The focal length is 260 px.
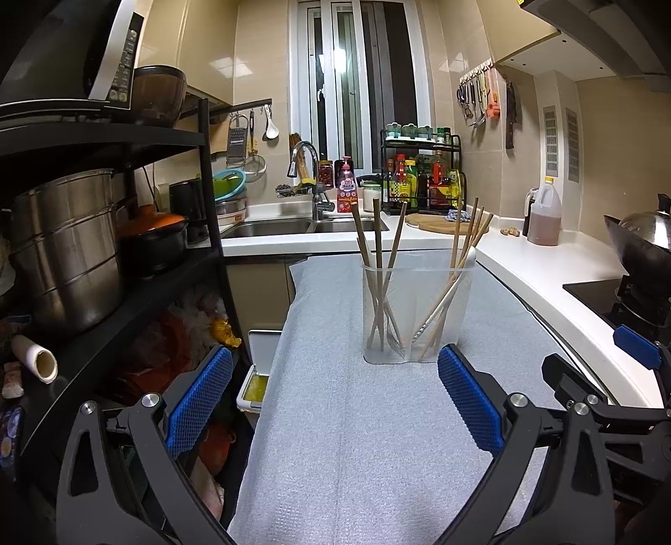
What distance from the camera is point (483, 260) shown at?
64.7 centimetres

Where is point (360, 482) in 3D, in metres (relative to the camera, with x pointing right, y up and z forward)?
(0.024, -0.208, 0.191)

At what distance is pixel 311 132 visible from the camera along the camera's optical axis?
4.244 feet

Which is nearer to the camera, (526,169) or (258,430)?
(258,430)

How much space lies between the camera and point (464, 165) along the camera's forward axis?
3.562 ft

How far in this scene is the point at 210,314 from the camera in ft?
2.840

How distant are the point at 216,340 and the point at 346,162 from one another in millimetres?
998

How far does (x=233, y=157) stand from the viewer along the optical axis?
1.216 metres

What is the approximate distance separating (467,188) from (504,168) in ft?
1.037

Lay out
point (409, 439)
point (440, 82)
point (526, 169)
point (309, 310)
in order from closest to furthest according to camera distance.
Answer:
point (409, 439), point (309, 310), point (526, 169), point (440, 82)

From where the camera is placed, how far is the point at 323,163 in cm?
125.7

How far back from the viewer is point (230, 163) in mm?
1227

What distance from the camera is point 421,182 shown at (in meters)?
1.180

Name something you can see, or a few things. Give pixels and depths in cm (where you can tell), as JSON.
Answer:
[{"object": "clear plastic utensil holder", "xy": [415, 310]}, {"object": "black shelf rack", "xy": [155, 285], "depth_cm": 52.5}, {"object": "grey mat", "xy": [357, 440], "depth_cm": 24.2}]

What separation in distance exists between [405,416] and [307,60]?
1665 millimetres

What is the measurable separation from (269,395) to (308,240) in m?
0.567

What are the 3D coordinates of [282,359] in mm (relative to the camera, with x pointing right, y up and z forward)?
(-86, -138, 389)

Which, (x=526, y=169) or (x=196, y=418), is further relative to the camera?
(x=526, y=169)
